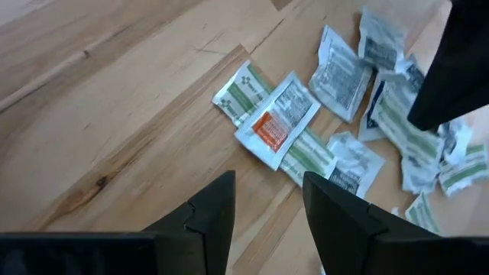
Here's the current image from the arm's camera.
What move in the plane normal to the approach direction makes the tool tip face the green-striped packet near x=418, y=213 head-on? 131 mm right / 71 mm down
How long is a straight line from the fingertips to the white packet near x=338, y=83? 107 mm
Which way and how far, on each of its three axes, should the hand travel to reach the thin packet near x=380, y=46? 100 mm right / 59 mm up / 119 mm forward
How far must the arm move sideways so the gripper is aligned with the green-white strip packet near x=308, y=156? 30 mm right
Does the TCP fall short of the green-white strip packet near x=308, y=156 after 31 mm along its heading? Answer yes or no. yes
distance camera the green-striped packet near x=418, y=213 202 mm
